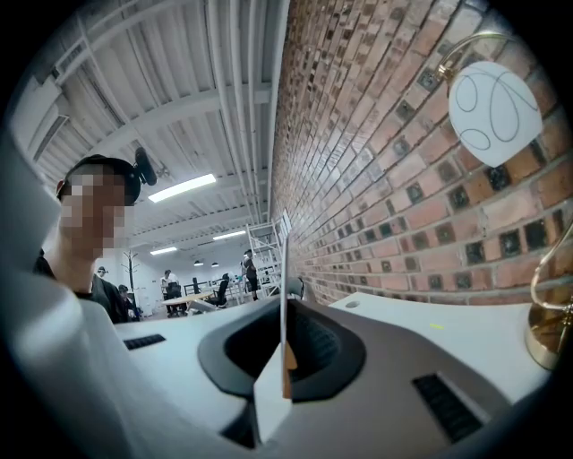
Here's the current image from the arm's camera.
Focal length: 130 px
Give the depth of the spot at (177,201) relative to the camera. 2.50 meters.
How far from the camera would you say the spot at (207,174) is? 1.76 meters.
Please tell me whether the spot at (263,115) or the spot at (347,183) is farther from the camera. The spot at (263,115).
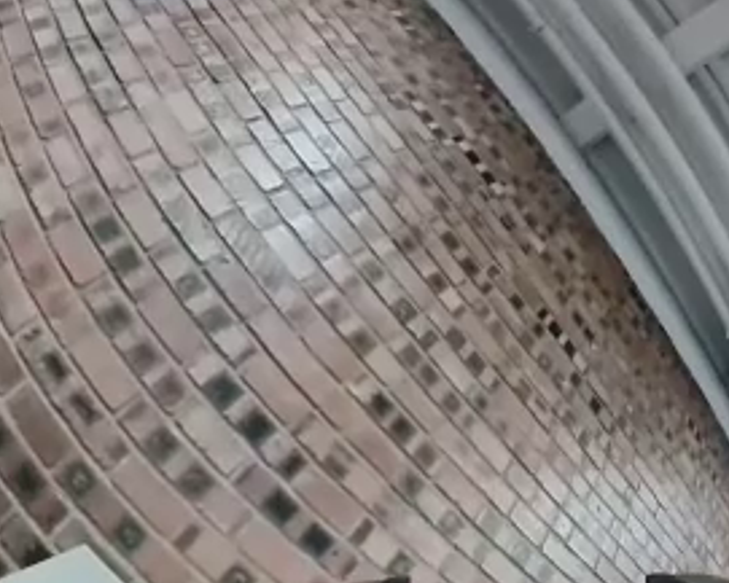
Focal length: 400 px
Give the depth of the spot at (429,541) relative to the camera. 0.65 meters.
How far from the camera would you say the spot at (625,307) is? 1.25 meters.
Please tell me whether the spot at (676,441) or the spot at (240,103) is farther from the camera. The spot at (676,441).
